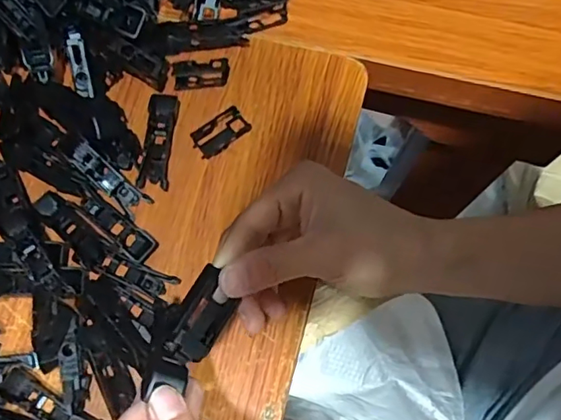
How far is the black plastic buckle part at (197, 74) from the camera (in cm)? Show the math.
Opposite edges: (172, 74), (230, 69)
Real size ≈ 4.0 cm
Size in pixels = √((230 − 172)² + (74 − 69)²) = 58 px
Focal length ≈ 520 px
Distance from the camera = focal length × real size / size in pixels = 520 × 4.0 / 58 = 35.9 cm
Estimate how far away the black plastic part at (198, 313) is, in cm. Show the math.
Opposite edges: (220, 270), (168, 349)
Real size ≈ 4.6 cm
Size in pixels = √((220 − 168)² + (349 − 270)²) = 95 px
Distance from the camera = focal length × real size / size in pixels = 520 × 4.6 / 95 = 25.2 cm
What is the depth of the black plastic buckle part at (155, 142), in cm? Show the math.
Opposite edges: (164, 93), (152, 184)
Real size ≈ 6.3 cm
Size in pixels = √((164 − 152)² + (184 − 93)²) = 92 px
Distance from the camera = focal length × real size / size in pixels = 520 × 6.3 / 92 = 35.6 cm
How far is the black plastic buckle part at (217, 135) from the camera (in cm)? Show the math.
Opposite edges: (194, 148), (242, 115)
Real size ≈ 4.0 cm
Size in pixels = √((242 − 194)² + (148 − 115)²) = 58 px
Distance from the camera = focal length × real size / size in pixels = 520 × 4.0 / 58 = 35.9 cm
